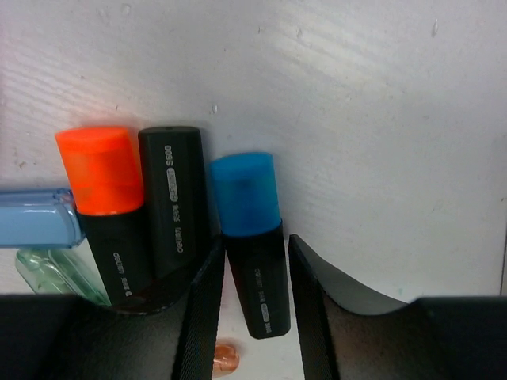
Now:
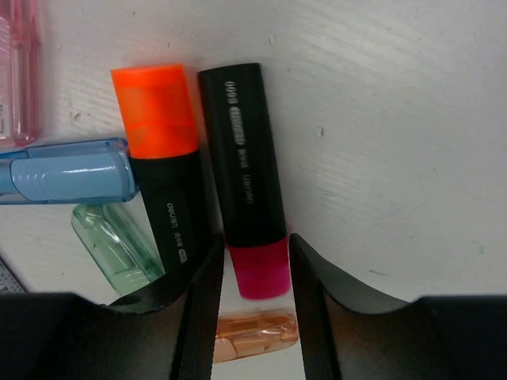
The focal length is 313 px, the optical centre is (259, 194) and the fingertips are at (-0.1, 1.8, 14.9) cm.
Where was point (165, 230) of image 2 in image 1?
[113, 275]
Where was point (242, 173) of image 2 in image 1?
[174, 226]
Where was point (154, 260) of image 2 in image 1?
[101, 297]
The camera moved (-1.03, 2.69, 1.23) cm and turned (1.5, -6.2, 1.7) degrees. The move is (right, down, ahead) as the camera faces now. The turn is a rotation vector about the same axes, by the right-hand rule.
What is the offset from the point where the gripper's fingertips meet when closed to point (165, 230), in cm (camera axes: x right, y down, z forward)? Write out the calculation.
Same point in image 1: (113, 275)
Lens distortion: small
Corrected for the turn = (113, 275) rotated by (-1.5, 6.2, -1.7) degrees = (154, 284)
Shift in y = 284 − 230 = 54 px
Pixels from centre = 284 − 194 = 90 px
Depth = (focal length × move down − pixels from centre × move ahead) / shift = (313 × 2.69 − 90 × 1.23) / 54 = (841.97 − 110.7) / 54 = 731.27 / 54 = 13.5 cm
Right of the camera = (x − centre x) × depth / focal length = (165 − 259) × 13.5 / 313 = -4.1 cm
Down from the camera = (y − centre y) × depth / focal length = (230 − 194) × 13.5 / 313 = 1.6 cm
Offset = (right, down, depth) − fingertips = (-4.1, 1.6, 13.5) − (-0.1, 1.8, 14.9) = (-4.0, -0.2, -1.4) cm
Between the fingers? maybe
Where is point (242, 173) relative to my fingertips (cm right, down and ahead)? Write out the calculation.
Same point in image 1: (174, 226)
Lens distortion: small
Corrected for the turn = (174, 226) rotated by (-1.5, 6.2, -1.7) degrees = (210, 235)
Shift in y = 235 − 173 = 62 px
Pixels from centre = 235 − 194 = 41 px
Depth = (focal length × move down − pixels from centre × move ahead) / shift = (313 × 2.69 − 41 × 1.23) / 62 = (841.97 − 50.43) / 62 = 791.54 / 62 = 12.8 cm
Right of the camera = (x − centre x) × depth / focal length = (242 − 259) × 12.8 / 313 = -0.7 cm
Down from the camera = (y − centre y) × depth / focal length = (173 − 194) × 12.8 / 313 = -0.9 cm
Offset = (right, down, depth) − fingertips = (-0.7, -0.9, 12.8) − (-0.1, 1.8, 14.9) = (-0.6, -2.7, -2.1) cm
Between the fingers? no
